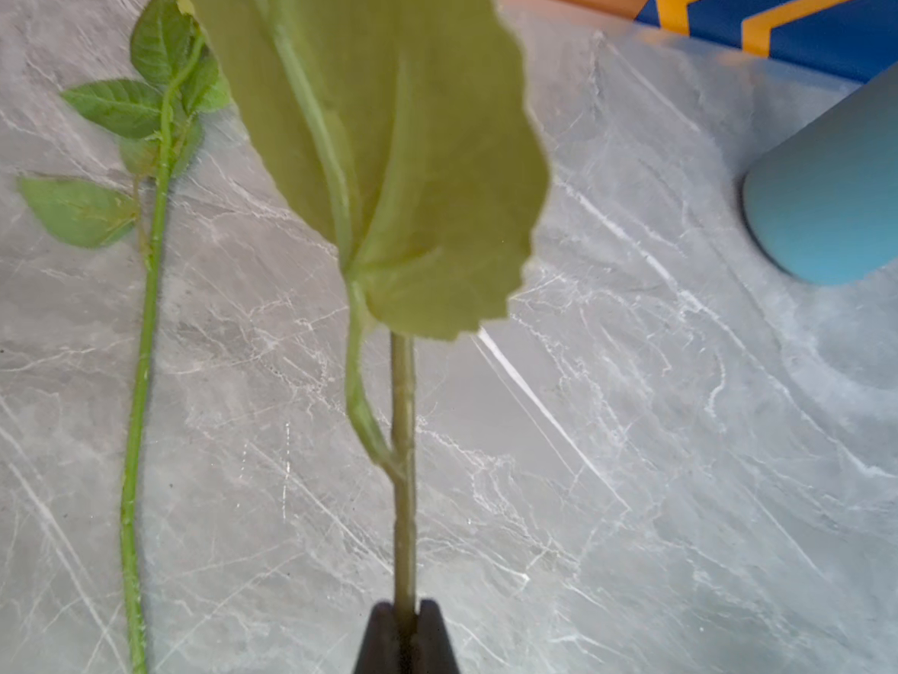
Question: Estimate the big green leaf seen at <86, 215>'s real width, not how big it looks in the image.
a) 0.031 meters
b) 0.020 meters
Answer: a

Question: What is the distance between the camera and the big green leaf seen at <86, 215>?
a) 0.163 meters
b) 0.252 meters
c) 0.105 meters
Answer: b

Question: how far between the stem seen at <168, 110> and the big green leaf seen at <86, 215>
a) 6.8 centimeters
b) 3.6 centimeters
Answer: a

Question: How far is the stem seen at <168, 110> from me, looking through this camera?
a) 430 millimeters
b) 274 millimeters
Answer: b

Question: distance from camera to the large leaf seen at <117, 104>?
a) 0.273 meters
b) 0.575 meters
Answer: a

